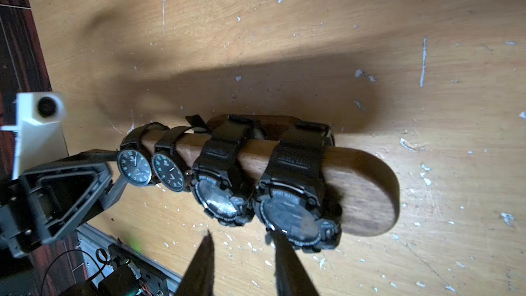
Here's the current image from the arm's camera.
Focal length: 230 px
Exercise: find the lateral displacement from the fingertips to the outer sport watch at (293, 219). right by 3.1 centimeters
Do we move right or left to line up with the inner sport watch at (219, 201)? left
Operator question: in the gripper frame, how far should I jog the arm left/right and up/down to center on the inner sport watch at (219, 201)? left by 1.5 centimeters, down by 3.4 centimeters
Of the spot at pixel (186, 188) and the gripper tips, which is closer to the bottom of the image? the gripper tips
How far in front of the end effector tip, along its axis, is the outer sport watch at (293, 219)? 3.0 centimeters
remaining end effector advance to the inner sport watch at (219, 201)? 5.7 centimeters
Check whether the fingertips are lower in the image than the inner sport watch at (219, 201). yes
